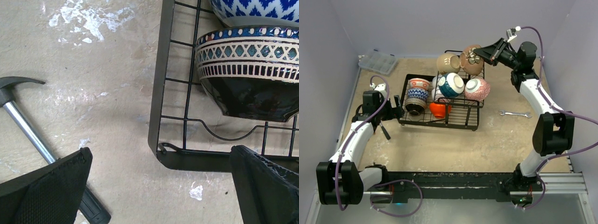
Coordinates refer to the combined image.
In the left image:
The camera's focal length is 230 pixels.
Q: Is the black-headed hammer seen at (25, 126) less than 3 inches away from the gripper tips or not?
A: no
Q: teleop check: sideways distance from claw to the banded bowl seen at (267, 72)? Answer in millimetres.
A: 66 millimetres right
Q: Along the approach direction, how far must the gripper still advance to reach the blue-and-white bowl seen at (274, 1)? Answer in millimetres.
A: 75 millimetres
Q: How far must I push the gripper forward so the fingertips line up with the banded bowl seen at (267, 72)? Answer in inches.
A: 1.5 inches
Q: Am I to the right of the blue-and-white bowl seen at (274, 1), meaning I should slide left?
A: no
